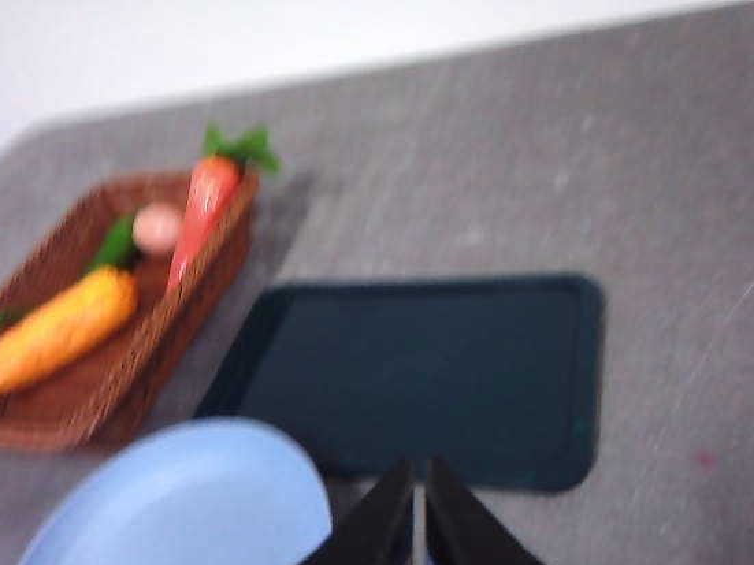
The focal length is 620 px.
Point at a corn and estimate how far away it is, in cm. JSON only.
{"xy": [52, 334], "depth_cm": 47.7}
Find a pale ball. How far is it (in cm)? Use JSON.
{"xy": [155, 226], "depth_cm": 54.4}
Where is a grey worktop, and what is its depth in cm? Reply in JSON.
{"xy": [678, 205], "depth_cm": 44.7}
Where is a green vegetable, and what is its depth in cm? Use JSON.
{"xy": [114, 244], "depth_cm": 56.2}
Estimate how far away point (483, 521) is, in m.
0.09
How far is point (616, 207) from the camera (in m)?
0.46
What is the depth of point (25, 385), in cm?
48.6
